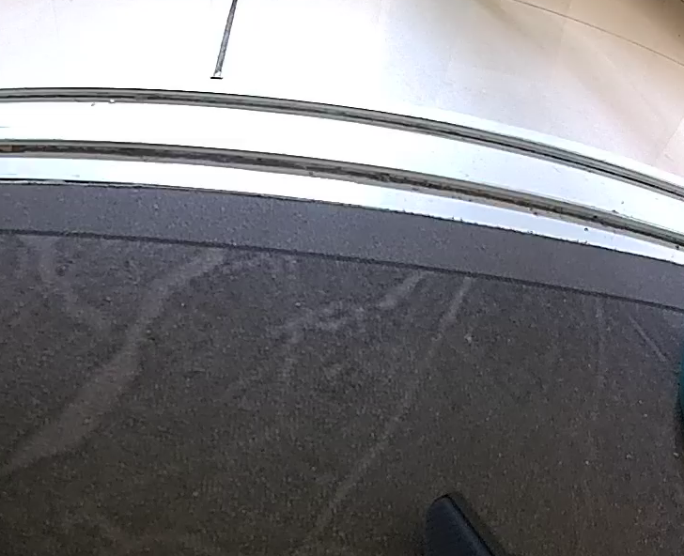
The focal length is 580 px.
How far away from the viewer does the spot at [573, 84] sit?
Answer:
Looks like 303 millimetres.
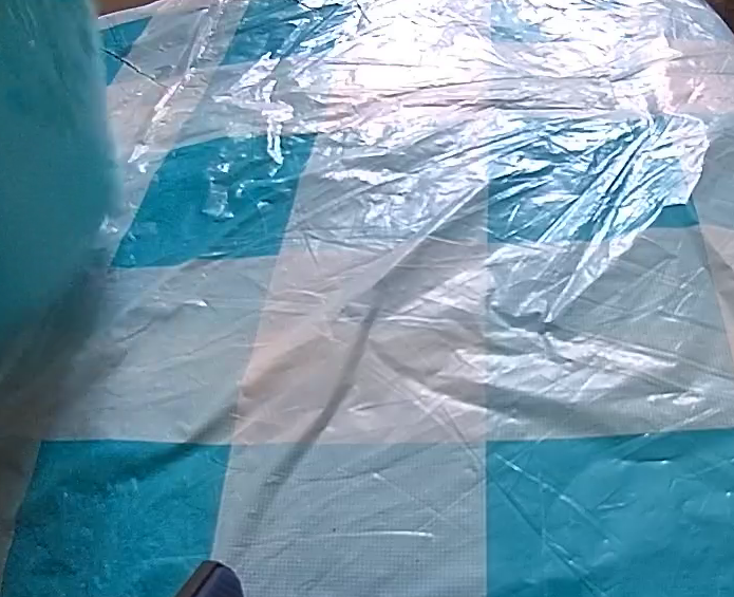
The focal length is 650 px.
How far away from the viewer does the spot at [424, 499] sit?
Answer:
Looks like 120 millimetres.
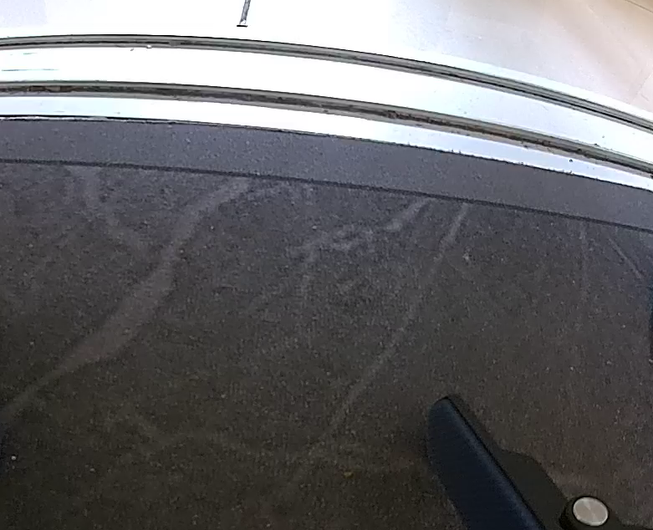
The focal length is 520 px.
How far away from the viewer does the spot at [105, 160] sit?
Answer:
Looks like 149 millimetres.
